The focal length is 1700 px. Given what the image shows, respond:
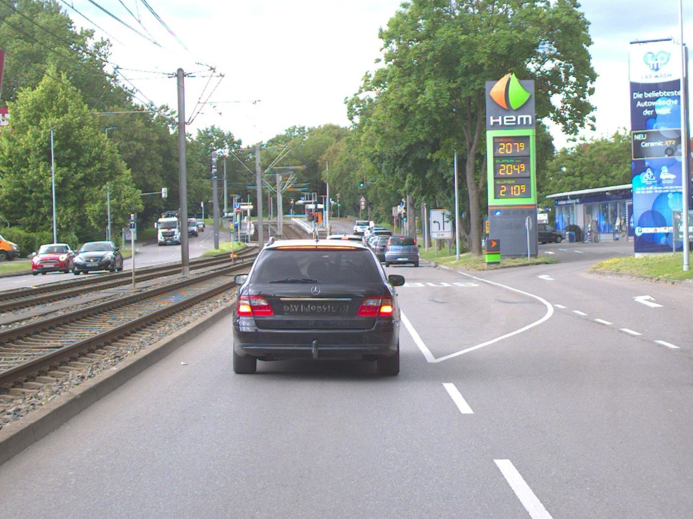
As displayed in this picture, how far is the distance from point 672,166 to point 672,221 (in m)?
1.88

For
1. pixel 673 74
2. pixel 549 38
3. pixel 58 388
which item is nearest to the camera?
pixel 58 388

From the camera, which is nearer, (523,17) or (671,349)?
(671,349)

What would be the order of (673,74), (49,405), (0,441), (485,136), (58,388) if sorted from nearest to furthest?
(0,441)
(49,405)
(58,388)
(673,74)
(485,136)

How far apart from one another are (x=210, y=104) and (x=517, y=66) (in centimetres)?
1909

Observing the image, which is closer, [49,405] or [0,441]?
[0,441]

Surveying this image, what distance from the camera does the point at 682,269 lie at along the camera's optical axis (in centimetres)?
4757

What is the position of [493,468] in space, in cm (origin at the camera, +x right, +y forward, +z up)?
(97, 1123, -137)

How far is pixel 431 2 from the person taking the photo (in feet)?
239

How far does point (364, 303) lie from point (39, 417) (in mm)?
4645

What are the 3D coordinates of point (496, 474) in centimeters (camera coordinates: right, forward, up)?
(95, 1085, -137)

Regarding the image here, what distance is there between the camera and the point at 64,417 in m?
13.1

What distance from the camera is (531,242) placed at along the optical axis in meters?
71.8

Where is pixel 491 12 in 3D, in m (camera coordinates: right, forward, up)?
(6.39, 75.10, 10.85)

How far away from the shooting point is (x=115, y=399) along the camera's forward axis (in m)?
15.5

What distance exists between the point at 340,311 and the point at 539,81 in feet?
184

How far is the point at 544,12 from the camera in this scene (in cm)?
7237

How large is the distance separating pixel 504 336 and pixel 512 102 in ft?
155

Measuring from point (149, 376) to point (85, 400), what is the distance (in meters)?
3.95

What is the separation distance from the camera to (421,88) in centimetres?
7368

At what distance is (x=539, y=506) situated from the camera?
9.64m

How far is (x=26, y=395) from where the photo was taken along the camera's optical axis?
15333 mm

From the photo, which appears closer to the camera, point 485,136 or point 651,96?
point 651,96
